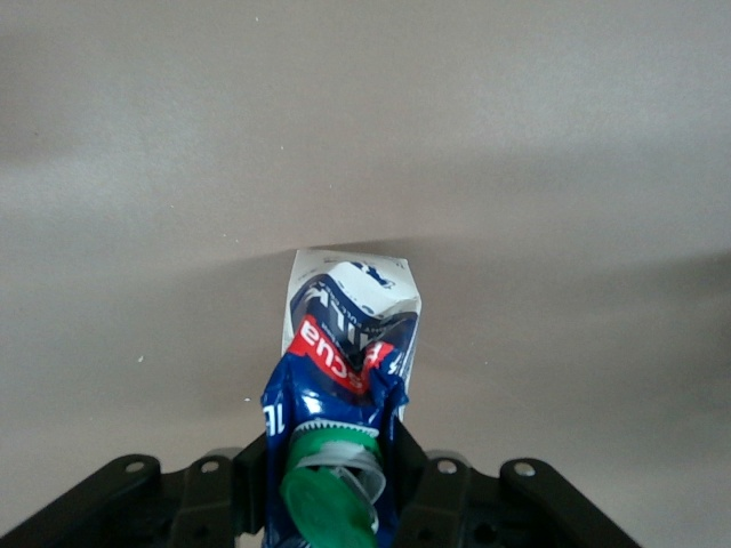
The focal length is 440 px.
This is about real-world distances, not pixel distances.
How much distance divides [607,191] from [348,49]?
0.205 meters

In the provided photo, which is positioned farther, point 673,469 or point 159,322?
point 673,469

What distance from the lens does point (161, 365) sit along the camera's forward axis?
0.328 metres

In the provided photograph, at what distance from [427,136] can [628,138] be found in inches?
5.61

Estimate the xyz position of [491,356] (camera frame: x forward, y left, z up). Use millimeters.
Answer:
(344, -95, -61)

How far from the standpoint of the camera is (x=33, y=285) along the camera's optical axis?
30.7cm

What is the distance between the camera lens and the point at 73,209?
0.295m

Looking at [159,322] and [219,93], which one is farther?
[159,322]

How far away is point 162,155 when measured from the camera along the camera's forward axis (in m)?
0.290

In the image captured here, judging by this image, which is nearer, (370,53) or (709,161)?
(370,53)

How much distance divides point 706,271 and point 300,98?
32.7cm

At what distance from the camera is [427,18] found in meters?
0.279

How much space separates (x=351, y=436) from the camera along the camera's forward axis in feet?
0.408

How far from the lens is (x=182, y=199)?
0.298 meters

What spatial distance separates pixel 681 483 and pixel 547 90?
35.7 cm

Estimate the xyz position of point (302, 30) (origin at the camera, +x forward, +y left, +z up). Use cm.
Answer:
(27.6, 4.2, 15.6)

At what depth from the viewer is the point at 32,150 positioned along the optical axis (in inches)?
11.19

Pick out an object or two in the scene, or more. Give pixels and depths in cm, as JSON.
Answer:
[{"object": "carton", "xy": [343, 400], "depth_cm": 13.1}]
